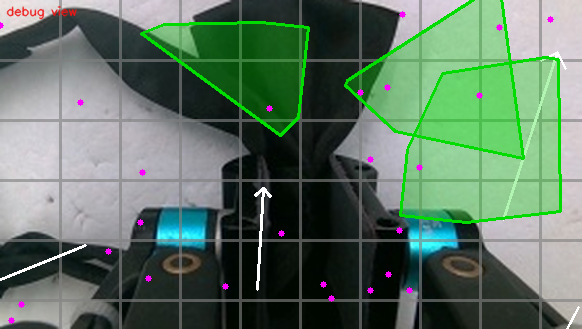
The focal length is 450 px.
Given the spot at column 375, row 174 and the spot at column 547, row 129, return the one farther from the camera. spot at column 547, row 129
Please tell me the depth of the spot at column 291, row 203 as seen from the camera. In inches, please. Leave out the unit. 3.4
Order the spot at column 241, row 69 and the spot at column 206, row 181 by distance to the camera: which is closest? spot at column 241, row 69
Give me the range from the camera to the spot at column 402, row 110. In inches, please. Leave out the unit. 4.5
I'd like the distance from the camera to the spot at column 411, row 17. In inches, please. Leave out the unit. 4.6
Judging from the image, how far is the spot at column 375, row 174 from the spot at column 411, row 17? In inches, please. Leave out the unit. 2.0
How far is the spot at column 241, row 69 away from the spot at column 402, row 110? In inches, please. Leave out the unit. 1.8
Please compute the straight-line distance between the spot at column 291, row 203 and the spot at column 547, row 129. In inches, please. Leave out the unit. 2.7
